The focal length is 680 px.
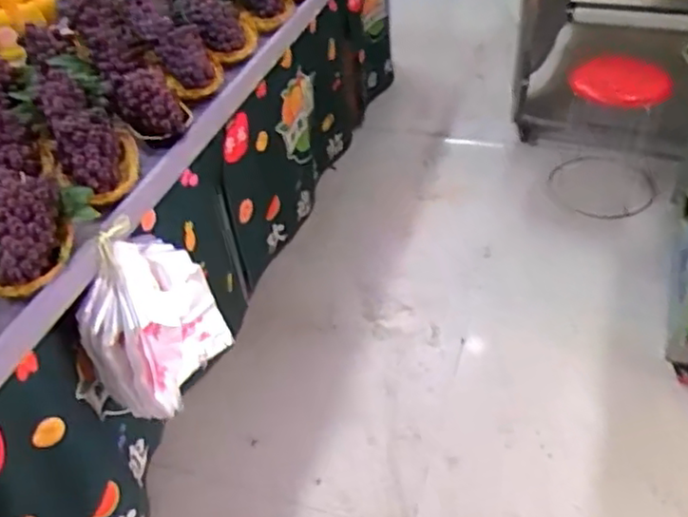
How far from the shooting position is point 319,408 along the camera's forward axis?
169.9 cm

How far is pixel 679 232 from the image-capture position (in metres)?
2.022

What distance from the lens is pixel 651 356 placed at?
1.749m

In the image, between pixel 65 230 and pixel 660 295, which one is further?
pixel 660 295

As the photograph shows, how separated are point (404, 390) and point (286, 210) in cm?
68.5

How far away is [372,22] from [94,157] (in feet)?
4.978

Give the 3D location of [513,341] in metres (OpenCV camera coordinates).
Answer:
(0.457, 0.224, 1.828)

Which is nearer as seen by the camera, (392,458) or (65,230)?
(65,230)

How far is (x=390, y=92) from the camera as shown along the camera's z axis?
2.797 metres

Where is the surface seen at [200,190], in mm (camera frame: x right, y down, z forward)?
(-339, -160, 1597)

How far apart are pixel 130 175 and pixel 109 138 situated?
0.085 metres

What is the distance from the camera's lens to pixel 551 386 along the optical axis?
1.731 metres

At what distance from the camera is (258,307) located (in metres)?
1.947

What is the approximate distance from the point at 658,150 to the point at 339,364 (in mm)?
1254

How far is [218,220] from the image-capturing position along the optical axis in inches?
68.28

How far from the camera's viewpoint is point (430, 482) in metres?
1.546

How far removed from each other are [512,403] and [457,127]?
45.51 inches

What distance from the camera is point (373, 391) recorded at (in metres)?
1.728

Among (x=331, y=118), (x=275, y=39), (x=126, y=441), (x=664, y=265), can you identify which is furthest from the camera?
(x=331, y=118)

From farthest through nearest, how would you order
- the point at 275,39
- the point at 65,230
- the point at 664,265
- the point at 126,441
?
the point at 664,265, the point at 275,39, the point at 126,441, the point at 65,230

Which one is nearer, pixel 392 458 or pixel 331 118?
pixel 392 458

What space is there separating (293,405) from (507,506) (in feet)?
1.848

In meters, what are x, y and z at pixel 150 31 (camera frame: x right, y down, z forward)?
(-0.477, -0.559, 1.673)
